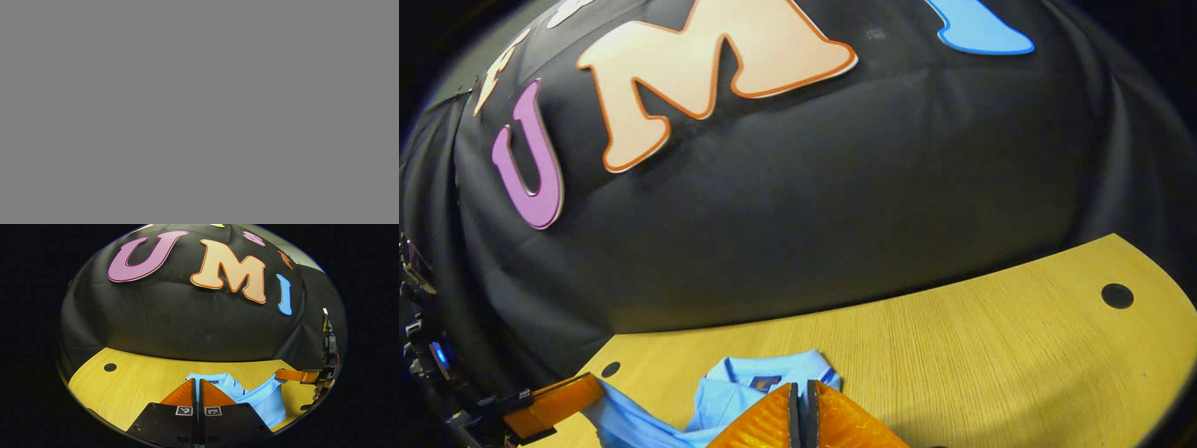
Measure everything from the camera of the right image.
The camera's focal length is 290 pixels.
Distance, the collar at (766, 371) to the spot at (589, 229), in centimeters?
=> around 38.1 cm
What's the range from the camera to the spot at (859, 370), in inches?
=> around 10.8 in
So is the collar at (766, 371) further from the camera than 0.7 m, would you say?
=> no
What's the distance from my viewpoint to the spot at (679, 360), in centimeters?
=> around 39.9 cm
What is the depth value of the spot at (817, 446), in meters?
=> around 0.068 m
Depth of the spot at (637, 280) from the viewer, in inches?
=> around 16.5 in
